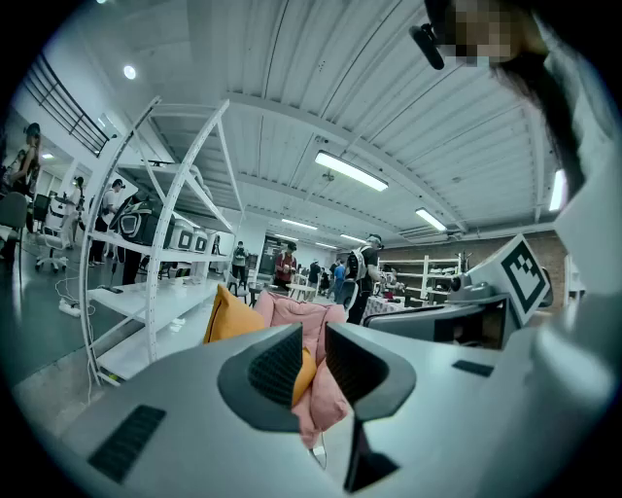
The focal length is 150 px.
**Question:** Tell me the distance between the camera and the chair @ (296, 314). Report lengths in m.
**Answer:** 0.97 m

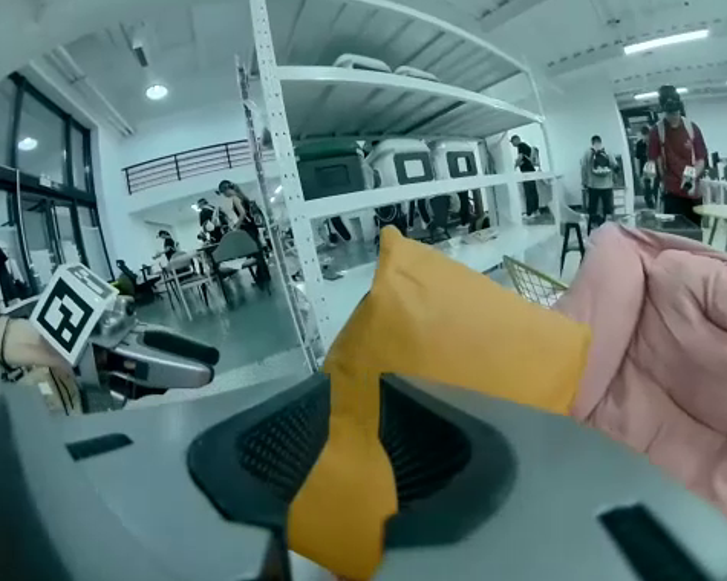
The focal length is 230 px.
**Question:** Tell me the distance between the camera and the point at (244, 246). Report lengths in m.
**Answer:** 2.16 m

